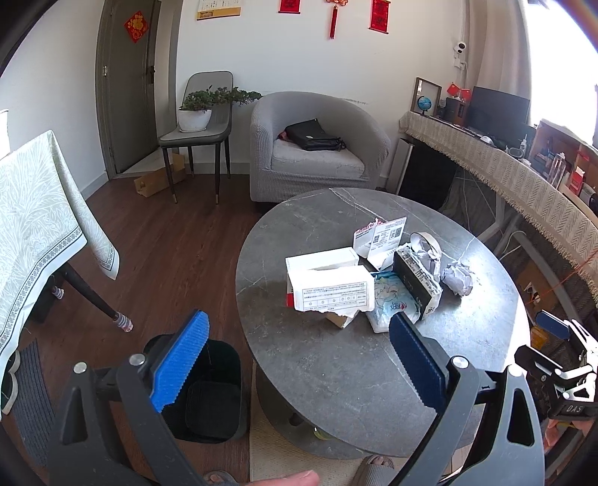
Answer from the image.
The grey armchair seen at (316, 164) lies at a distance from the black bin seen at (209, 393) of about 105.0 cm.
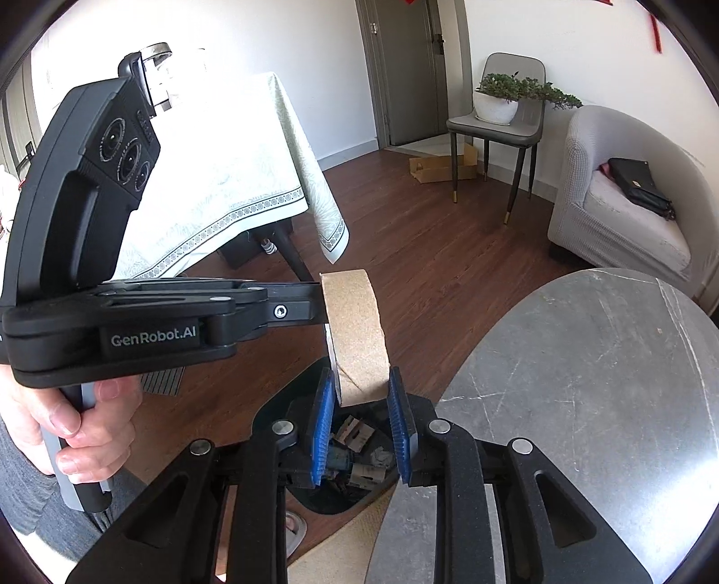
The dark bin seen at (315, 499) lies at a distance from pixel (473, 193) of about 153.5 cm.
